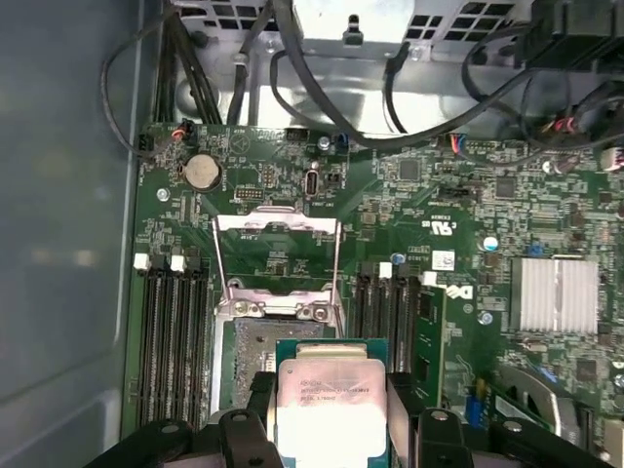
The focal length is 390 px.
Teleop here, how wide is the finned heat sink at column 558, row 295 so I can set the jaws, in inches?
~1.8 in.
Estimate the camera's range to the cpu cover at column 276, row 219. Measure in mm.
~227 mm.
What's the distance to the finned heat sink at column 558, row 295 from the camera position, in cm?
~21.5 cm.
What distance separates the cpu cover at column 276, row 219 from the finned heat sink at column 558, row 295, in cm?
~16.5 cm.
